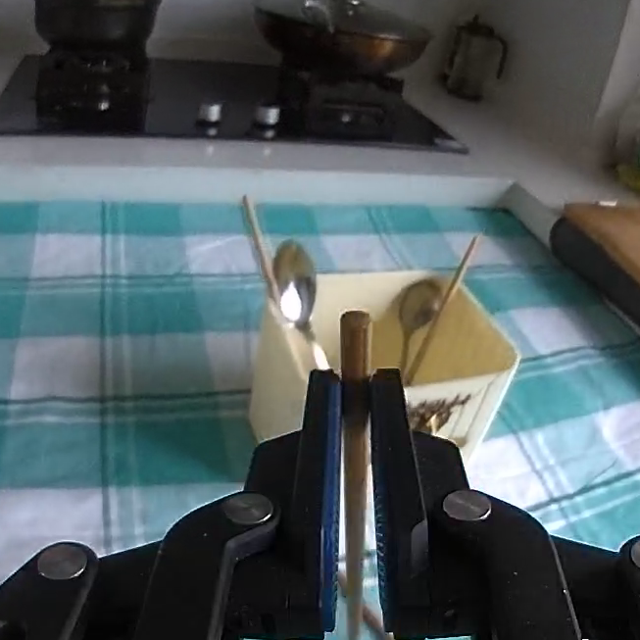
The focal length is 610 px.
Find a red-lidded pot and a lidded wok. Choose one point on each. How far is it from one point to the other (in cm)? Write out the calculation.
Red-lidded pot: at (100, 2), depth ≈ 79.5 cm
Lidded wok: at (345, 31), depth ≈ 88.9 cm
Difference in the image plane ≈ 36.2 cm
Depth difference = 88.9 − 79.5 = 9.4 cm
Straight-line distance = √(difference in the image plane² + depth difference²) = √(36.2² + 9.4²) = 37.4 cm
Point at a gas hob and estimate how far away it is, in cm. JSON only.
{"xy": [218, 110], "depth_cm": 85.0}
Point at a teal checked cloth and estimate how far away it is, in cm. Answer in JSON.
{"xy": [12, 369], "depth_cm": 45.1}
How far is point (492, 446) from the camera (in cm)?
49.7
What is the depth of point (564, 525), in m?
0.427
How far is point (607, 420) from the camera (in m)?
0.546
